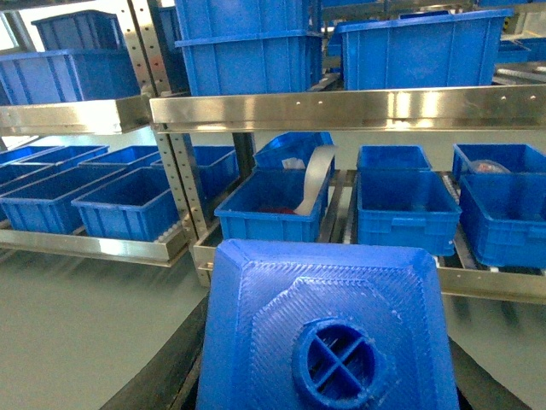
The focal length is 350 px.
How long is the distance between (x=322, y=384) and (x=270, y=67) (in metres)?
0.948

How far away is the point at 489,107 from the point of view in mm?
799

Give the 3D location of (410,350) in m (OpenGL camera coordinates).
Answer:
(0.024, -0.025, -0.063)

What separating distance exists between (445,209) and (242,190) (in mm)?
790

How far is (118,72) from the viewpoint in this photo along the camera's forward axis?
3.997 ft

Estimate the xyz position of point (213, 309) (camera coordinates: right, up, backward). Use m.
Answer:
(-0.013, -0.019, -0.069)

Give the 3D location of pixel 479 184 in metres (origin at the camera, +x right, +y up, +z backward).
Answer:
(0.812, 0.119, -1.387)

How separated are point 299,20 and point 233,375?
944mm

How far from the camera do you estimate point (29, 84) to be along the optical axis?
116.4 cm

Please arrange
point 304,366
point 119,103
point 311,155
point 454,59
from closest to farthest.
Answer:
point 304,366 < point 454,59 < point 119,103 < point 311,155

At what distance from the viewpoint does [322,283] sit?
0.217 feet

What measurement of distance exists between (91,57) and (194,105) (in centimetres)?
44.0

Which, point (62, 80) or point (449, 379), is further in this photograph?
point (62, 80)

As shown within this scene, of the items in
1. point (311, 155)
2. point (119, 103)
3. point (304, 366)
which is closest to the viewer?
point (304, 366)

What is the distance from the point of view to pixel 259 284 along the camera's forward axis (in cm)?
6.5

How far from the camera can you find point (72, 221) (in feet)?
5.173

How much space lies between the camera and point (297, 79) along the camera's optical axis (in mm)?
913

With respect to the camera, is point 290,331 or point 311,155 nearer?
point 290,331

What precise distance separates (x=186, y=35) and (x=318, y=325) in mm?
1037

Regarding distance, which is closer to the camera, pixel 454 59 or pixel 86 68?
pixel 454 59

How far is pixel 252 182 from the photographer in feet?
5.098

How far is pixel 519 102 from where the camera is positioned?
2.563 ft

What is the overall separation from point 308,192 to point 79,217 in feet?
3.539
